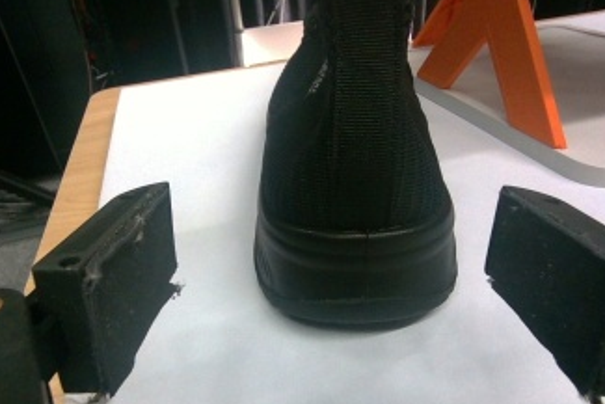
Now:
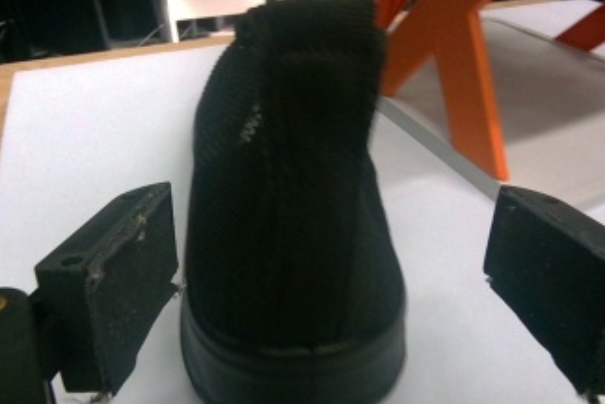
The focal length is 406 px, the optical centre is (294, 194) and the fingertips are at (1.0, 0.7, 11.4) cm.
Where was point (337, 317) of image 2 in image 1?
[386, 201]
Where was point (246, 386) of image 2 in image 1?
[310, 272]
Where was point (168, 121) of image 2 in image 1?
[245, 117]
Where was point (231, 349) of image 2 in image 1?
[298, 236]
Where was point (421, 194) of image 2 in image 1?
[477, 165]
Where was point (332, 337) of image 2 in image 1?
[382, 224]
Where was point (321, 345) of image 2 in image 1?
[372, 229]
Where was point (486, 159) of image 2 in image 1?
[544, 132]
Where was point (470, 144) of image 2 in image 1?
[526, 121]
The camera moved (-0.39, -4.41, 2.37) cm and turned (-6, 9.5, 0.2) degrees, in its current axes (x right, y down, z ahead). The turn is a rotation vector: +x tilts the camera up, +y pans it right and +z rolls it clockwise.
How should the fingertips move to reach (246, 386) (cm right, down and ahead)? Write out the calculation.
Match in image 1: (310, 272)
Lens distortion: small
Without the rotation = (310, 272) rotated by (6, -9.5, -0.2) degrees = (243, 229)
Disparity in y = 229 - 386 = -157 px
Pixels from centre = 229 - 194 = 35 px
Depth = (focal length · move down - pixels from centre · move ahead) / disparity = (406 · (-4.41) - 35 · 2.37) / (-157) = (-1790.46 - 82.95) / (-157) = -1873.41 / (-157) = 11.9 cm
Right of the camera = (x - centre x) · depth / focal length = (246 - 294) · 11.9 / 406 = -1.4 cm
Down from the camera = (y - centre y) · depth / focal length = (386 - 194) · 11.9 / 406 = 5.6 cm
From the fingertips = (right, down, depth) - fingertips = (-1.4, 5.6, 11.9) - (1.0, 0.7, 11.4) = (-2.4, 4.9, 0.5) cm
Between the fingers? no
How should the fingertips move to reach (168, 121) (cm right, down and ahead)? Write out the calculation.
Match in image 1: (245, 117)
Lens distortion: small
Without the rotation = (245, 117) rotated by (6, -9.5, -0.2) degrees = (172, 69)
Disparity in y = 69 - 121 = -52 px
Pixels from centre = 69 - 194 = -125 px
Depth = (focal length · move down - pixels from centre · move ahead) / disparity = (406 · (-4.41) - (-125) · 2.37) / (-52) = (-1790.46 - (-296.25)) / (-52) = -1494.21 / (-52) = 28.7 cm
Right of the camera = (x - centre x) · depth / focal length = (168 - 294) · 28.7 / 406 = -8.9 cm
Down from the camera = (y - centre y) · depth / focal length = (121 - 194) · 28.7 / 406 = -5.2 cm
From the fingertips = (right, down, depth) - fingertips = (-8.9, -5.2, 28.7) - (1.0, 0.7, 11.4) = (-9.9, -5.9, 17.3) cm
Between the fingers? no
